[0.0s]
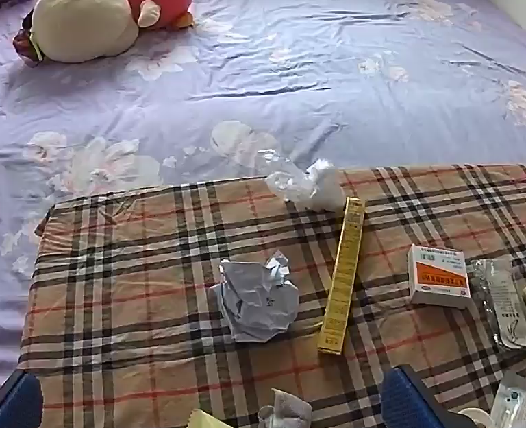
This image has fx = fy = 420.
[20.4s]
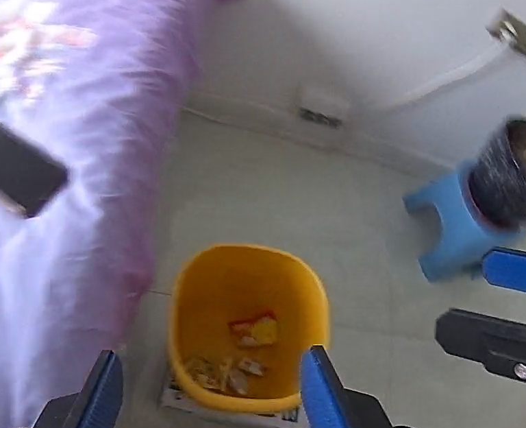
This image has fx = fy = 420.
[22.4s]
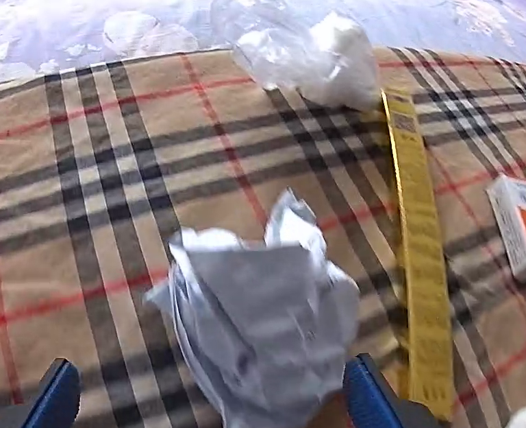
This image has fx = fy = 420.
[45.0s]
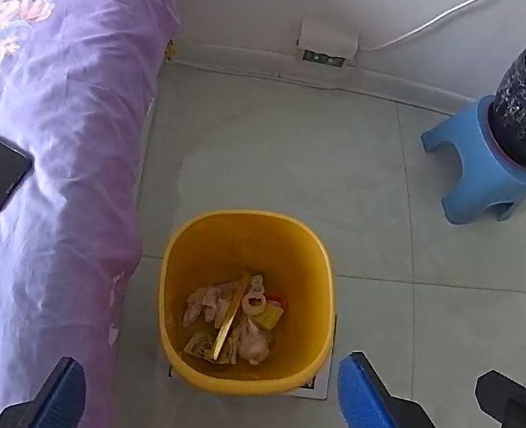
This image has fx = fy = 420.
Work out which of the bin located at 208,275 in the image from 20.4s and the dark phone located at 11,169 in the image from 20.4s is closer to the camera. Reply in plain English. The dark phone is closer to the camera.
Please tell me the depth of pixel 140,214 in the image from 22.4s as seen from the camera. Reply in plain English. Around 15.4 centimetres.
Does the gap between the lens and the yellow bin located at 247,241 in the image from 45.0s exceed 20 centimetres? yes
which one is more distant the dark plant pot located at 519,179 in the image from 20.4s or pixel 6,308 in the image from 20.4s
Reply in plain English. The dark plant pot located at 519,179 in the image from 20.4s, it's more distant.
